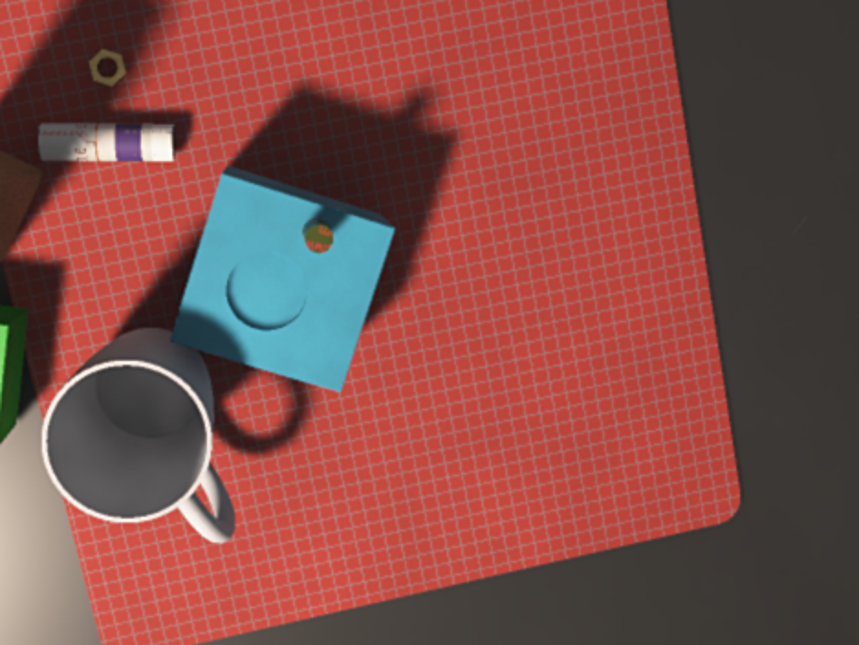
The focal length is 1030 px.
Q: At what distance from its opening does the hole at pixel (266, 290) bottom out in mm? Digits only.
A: 4
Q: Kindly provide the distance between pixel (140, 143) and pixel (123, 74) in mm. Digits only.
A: 36
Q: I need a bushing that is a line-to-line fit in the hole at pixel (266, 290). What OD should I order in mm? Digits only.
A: 37
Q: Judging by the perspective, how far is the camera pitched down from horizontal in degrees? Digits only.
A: 75
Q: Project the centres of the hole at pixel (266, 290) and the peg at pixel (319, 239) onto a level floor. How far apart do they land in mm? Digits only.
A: 35
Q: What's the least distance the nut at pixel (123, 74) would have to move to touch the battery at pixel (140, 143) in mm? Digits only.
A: 19
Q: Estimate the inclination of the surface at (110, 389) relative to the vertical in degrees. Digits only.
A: 90
